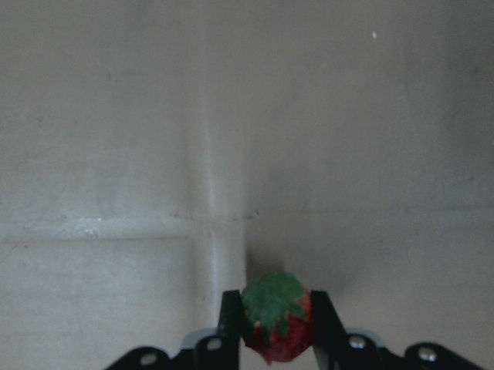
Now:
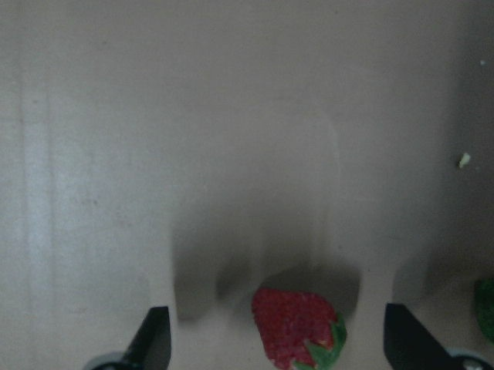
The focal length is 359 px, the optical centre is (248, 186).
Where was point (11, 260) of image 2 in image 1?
out of view
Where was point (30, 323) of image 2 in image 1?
out of view
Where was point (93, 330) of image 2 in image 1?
out of view
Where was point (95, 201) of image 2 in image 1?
out of view
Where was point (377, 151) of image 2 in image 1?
out of view
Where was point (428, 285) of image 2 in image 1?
out of view
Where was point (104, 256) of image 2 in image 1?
out of view
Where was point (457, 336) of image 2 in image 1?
out of view
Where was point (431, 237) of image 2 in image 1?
out of view
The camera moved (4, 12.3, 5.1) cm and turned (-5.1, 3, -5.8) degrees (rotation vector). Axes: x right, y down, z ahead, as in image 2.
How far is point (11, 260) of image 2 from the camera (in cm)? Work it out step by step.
Match in image 1: out of view, so can't triangulate
Estimated depth ≈ 14.6 cm
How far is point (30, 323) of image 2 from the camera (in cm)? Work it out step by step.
Match in image 1: out of view, so can't triangulate
Estimated depth ≈ 15.2 cm
